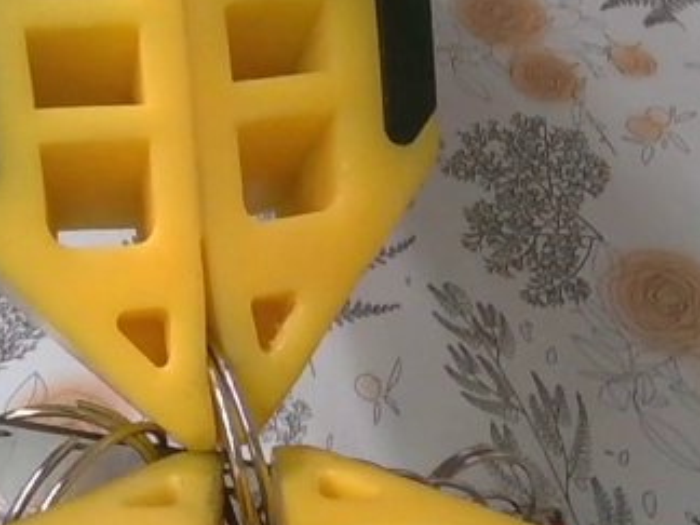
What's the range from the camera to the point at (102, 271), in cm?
about 7.9 cm
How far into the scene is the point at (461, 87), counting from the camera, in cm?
about 34.0 cm
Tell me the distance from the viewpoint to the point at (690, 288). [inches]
about 11.6 in
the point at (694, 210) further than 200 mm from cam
yes
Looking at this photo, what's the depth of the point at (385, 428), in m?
about 0.255 m
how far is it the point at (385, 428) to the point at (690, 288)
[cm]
about 11.5 cm
